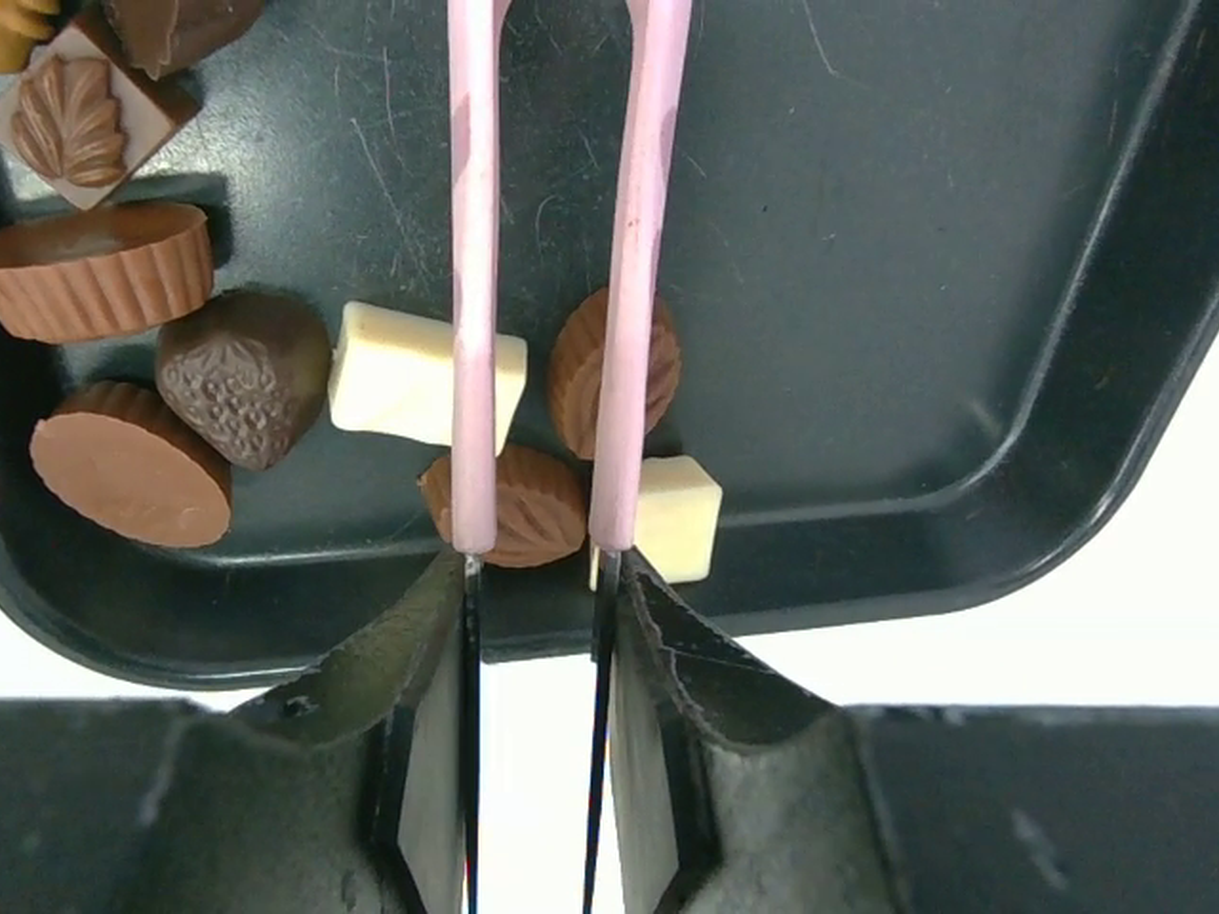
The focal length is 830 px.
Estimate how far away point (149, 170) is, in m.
0.136
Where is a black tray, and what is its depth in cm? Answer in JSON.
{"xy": [983, 179], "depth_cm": 16.4}
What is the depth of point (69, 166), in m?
0.118
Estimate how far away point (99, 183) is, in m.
0.121
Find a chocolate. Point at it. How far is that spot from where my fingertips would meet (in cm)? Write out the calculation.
Where the fingertips would meet: pixel (541, 552), depth ≈ 15.0 cm
Chocolate: pixel (242, 357), depth ≈ 14.0 cm
Forward = object depth - fingertip depth = 14.0 - 15.0 = -1.0 cm
Right of the fingertips ≈ -5.1 cm
Down from the fingertips ≈ -3.4 cm
Distance = √(forward² + right² + down²) = √((-1.0)² + (-5.1)² + (-3.4)²) = 6.2 cm
